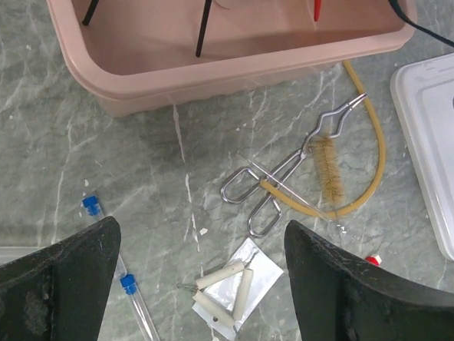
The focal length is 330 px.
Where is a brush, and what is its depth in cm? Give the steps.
Pixel: (322, 145)
Edges: (320, 137), (337, 207)
Span in the image = sqrt((337 - 320)**2 + (207 - 137)**2) = 72 px
True span ~ 8.7 cm
Distance from the camera = focal length * true span / span in the image = 330 * 8.7 / 72 = 39.9 cm
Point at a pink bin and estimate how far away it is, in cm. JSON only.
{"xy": [130, 59], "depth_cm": 34.3}
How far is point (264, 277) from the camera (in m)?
0.37
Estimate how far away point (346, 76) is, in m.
0.44
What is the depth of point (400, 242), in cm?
44.7
